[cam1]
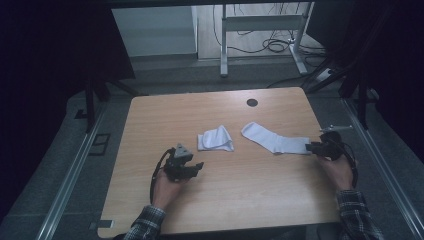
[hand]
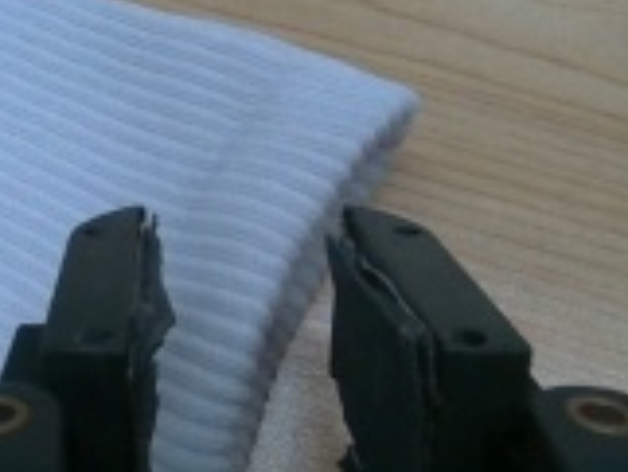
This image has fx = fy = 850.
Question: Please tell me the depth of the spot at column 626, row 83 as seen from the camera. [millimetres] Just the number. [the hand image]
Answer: 156

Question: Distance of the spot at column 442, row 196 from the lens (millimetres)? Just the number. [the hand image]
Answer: 144

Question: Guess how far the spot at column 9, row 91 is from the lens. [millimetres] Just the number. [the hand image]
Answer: 143

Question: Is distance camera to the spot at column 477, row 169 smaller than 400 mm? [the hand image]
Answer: yep

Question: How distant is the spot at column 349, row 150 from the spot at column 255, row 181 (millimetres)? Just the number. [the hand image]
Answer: 13

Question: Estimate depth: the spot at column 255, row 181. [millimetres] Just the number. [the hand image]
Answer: 112

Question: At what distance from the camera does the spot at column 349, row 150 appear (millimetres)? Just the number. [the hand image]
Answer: 114

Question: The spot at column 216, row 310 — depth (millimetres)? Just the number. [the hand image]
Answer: 100

